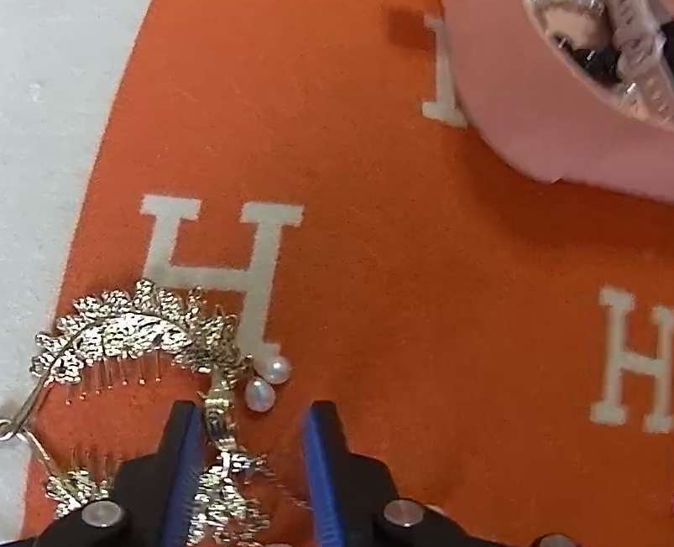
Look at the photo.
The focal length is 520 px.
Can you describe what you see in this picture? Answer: Shiny, ornate hair combs with pearl-like beads lie on an orange cloth with pale letter H designs, near a pink container holding several items, with your dark gripper fingers at the bottom.
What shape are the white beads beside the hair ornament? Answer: The white beads are rounded, like small pearls.
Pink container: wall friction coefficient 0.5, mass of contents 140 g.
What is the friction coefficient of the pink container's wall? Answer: 0.5
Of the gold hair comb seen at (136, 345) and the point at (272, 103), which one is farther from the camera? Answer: the point at (272, 103)
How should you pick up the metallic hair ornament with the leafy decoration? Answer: Gently, without bending its teeth
